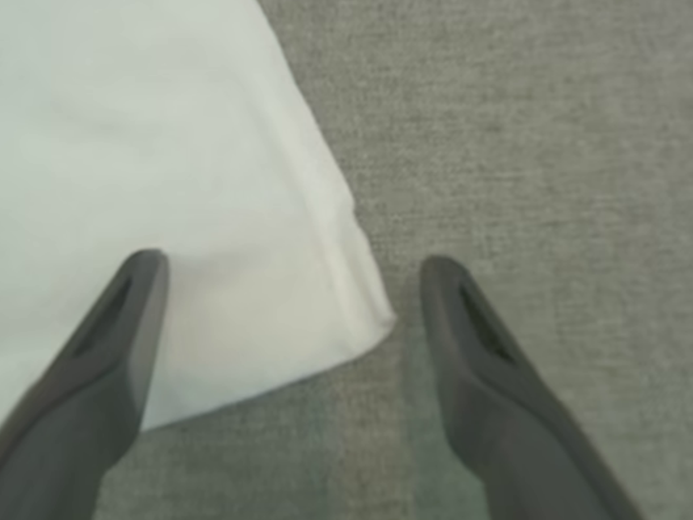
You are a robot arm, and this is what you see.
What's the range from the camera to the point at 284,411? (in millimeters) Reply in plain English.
The range from the camera to the point at 284,411 is 107 mm.
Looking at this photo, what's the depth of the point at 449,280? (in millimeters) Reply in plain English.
The point at 449,280 has a depth from the camera of 99 mm.
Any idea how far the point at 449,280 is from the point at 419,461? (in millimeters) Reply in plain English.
As the crow flies, the point at 449,280 to the point at 419,461 is 31 mm.
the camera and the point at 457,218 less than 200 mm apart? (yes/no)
yes
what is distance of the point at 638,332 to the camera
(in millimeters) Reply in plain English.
The point at 638,332 has a depth from the camera of 115 mm.
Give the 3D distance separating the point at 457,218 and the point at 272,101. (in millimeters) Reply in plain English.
The vector from the point at 457,218 to the point at 272,101 has a length of 40 mm.
